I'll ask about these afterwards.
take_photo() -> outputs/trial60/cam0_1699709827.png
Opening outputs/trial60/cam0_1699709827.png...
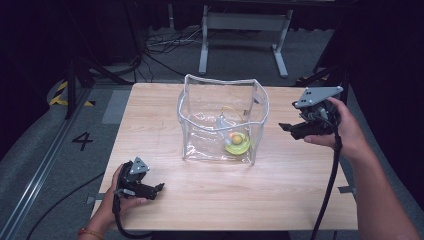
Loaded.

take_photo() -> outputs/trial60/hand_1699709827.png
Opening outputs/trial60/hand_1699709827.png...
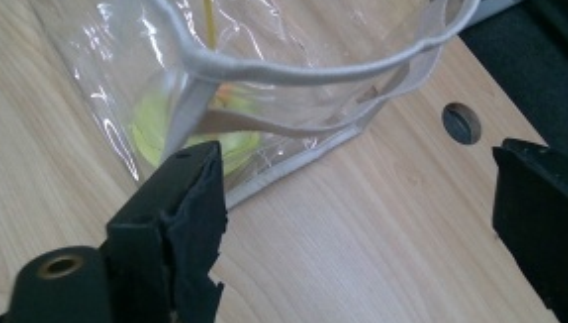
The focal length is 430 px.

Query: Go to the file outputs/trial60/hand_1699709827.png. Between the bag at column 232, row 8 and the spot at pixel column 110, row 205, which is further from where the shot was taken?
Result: the bag at column 232, row 8
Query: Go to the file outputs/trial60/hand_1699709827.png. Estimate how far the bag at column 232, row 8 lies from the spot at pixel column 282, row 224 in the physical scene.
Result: 20.5 cm
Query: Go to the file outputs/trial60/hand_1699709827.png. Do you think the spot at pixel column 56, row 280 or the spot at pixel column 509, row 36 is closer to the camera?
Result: the spot at pixel column 56, row 280
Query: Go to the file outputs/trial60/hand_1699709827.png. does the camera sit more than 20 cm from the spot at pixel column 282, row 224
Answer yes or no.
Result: yes
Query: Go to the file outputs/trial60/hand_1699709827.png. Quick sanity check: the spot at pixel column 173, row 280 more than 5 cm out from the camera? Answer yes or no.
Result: yes
